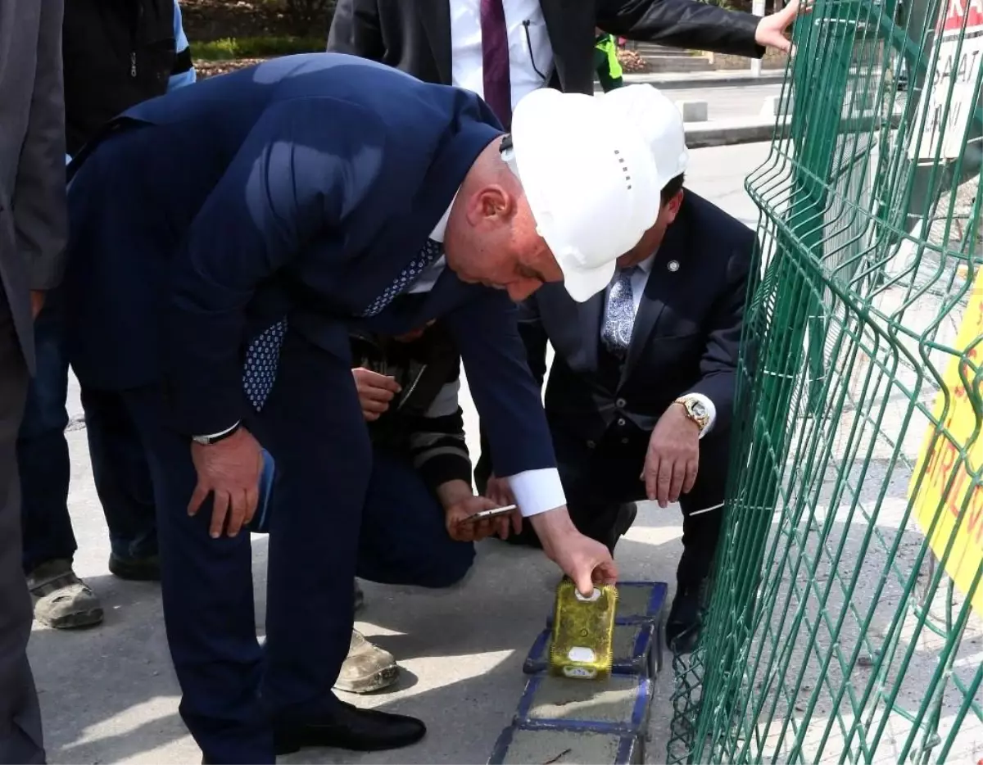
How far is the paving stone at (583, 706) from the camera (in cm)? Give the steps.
Edge pixels: (520, 698), (649, 706)
Actual span: about 24.3 cm
Span in the image = sqrt((649 - 520)^2 + (706 - 698)^2) = 129 px
Focal length: about 1190 px
Depth = focal length * actual span / span in the image = 1190 * 24.3 / 129 = 224.2 cm
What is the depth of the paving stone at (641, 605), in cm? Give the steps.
Edge pixels: (618, 601), (665, 601)
Actual span: about 10.8 cm
Span in the image = 665 - 618 = 47 px
Depth = focal length * actual span / span in the image = 1190 * 10.8 / 47 = 273.4 cm
